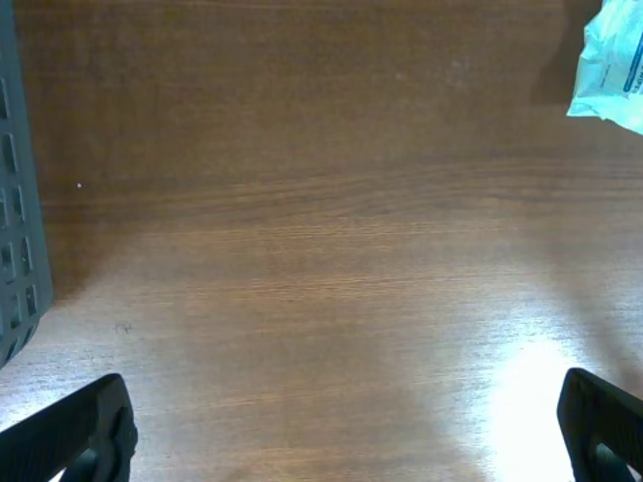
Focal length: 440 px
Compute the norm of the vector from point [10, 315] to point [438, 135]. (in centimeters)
35.6

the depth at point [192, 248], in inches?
15.1

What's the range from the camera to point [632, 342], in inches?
16.2

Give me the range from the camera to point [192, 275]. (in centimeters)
38.9

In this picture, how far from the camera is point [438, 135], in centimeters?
37.3

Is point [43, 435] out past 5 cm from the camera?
yep

